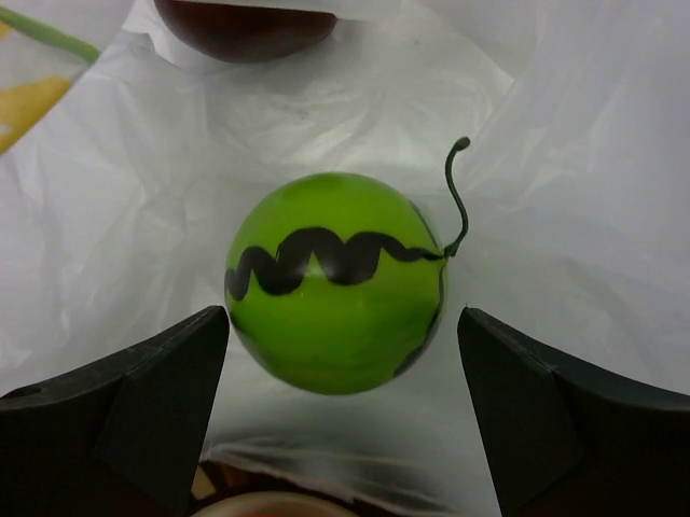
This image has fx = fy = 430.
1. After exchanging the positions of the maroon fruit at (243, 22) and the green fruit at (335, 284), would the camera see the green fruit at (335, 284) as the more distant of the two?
Yes
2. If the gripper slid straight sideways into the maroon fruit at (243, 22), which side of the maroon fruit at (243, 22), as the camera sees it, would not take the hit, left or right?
Left
